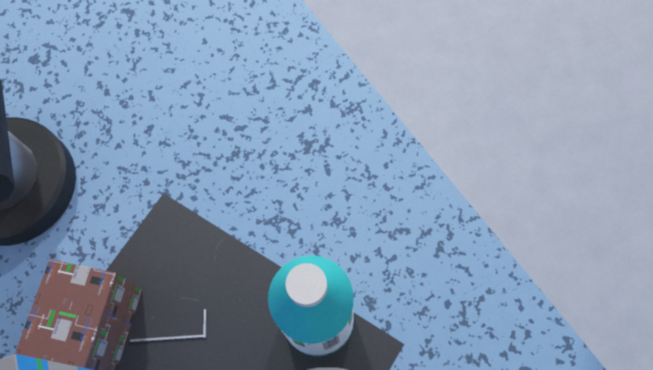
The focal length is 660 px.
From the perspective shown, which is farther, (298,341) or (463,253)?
(463,253)

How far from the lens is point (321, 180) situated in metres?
0.710

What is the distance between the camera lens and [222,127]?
736mm

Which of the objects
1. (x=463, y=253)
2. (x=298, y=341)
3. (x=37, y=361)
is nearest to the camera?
(x=37, y=361)

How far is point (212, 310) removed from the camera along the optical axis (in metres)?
0.667

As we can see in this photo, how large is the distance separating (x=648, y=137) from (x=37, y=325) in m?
1.373

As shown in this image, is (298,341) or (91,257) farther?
(91,257)

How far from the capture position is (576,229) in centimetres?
144.0

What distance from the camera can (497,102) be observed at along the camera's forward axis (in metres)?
1.549

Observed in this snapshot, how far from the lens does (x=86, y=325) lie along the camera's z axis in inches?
23.06

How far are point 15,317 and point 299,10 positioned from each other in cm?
45.9

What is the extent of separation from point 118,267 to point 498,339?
1.286ft

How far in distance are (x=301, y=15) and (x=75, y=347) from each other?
442mm

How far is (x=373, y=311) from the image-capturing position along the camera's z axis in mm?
661

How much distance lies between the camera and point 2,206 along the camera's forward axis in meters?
0.670

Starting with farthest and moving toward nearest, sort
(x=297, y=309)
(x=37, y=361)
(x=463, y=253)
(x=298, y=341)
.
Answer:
(x=463, y=253), (x=298, y=341), (x=297, y=309), (x=37, y=361)

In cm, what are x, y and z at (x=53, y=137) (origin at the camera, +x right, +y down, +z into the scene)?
(-29.1, -5.0, 70.3)

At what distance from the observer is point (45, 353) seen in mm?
579

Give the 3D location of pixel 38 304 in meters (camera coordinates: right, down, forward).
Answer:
(-0.259, 0.108, 0.594)

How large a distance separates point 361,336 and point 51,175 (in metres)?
0.359

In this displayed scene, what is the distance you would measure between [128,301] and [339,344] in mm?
211

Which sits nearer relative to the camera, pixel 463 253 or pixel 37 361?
pixel 37 361

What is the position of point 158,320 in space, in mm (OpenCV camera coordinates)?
(-170, 136, 666)
